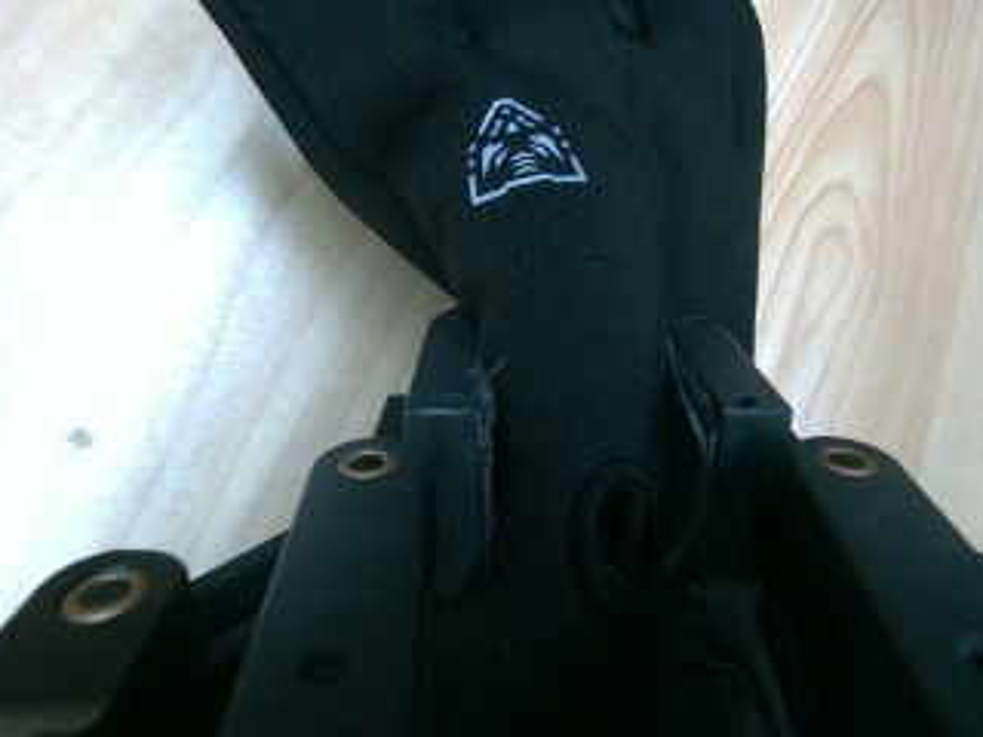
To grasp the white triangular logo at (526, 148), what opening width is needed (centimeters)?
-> 1.4 cm
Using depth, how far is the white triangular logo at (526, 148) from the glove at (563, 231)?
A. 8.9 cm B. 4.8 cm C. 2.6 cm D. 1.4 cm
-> D
